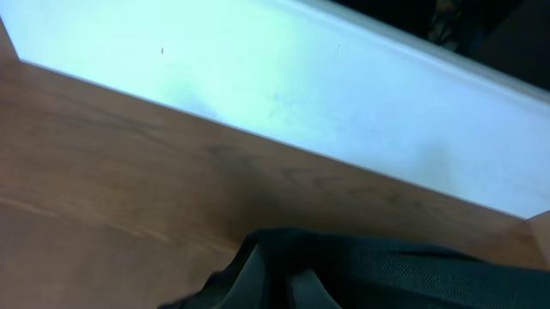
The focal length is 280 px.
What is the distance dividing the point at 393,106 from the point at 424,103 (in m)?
0.07

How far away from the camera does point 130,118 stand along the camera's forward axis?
2.286 ft

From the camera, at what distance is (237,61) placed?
62.2 centimetres

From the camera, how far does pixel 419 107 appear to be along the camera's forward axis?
2.181 feet

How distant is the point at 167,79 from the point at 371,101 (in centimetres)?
49.8

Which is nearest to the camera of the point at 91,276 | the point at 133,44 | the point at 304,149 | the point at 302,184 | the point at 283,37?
the point at 91,276

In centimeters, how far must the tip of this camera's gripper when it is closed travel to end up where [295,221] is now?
59.0

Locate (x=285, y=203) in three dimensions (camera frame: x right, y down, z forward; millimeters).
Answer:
(21, 121, 692)

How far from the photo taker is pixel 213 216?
613 mm

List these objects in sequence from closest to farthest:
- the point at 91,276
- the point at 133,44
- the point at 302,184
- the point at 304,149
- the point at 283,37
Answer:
1. the point at 91,276
2. the point at 283,37
3. the point at 133,44
4. the point at 302,184
5. the point at 304,149

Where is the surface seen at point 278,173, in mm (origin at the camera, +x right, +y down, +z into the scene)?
(2, 50, 740)

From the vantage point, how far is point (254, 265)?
73 millimetres

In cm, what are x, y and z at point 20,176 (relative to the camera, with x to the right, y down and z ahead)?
(-50.0, 4.2, 53.7)

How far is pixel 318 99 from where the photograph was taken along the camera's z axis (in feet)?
2.22

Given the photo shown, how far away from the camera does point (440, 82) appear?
613 mm

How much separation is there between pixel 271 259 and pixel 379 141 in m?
0.74

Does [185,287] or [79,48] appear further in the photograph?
[79,48]

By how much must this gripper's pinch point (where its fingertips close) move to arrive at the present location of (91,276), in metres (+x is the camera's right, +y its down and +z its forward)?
(-0.321, 0.178, 0.384)

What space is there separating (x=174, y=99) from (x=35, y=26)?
324mm

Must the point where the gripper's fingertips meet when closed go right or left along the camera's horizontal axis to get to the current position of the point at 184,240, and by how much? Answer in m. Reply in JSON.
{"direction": "left", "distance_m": 0.188}

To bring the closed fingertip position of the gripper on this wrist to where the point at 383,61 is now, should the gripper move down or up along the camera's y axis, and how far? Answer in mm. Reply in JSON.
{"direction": "up", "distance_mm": 232}

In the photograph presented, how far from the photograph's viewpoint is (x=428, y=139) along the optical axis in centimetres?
73.5

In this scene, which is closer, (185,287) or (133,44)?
(185,287)

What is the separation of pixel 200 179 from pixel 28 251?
32.4cm

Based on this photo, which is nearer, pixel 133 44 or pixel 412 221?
pixel 133 44

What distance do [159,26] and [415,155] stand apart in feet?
2.37

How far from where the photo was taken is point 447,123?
689mm
